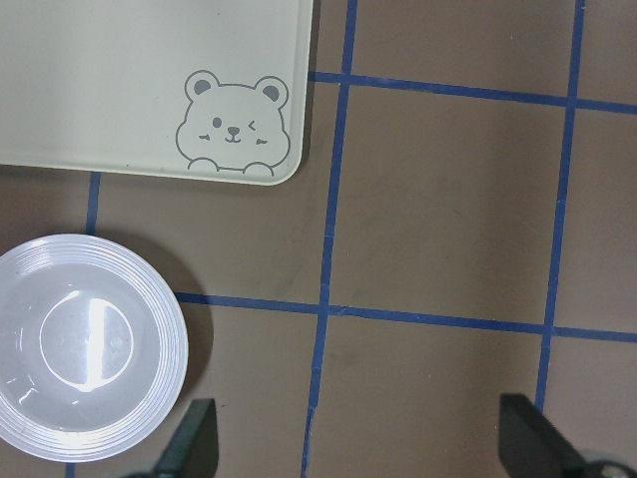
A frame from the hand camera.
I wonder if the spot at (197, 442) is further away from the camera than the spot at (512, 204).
no
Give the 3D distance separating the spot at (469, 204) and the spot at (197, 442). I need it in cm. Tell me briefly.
Somewhere around 41.8cm.
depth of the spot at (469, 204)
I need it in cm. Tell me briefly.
The depth is 48.5cm.
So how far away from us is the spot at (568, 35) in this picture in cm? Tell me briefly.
47.9cm, roughly.
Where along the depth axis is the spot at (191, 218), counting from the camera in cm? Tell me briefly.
48.0cm or so.
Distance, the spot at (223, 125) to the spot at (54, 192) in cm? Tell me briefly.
Just about 18.7cm.
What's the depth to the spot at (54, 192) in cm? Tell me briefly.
Roughly 47.7cm from the viewpoint.
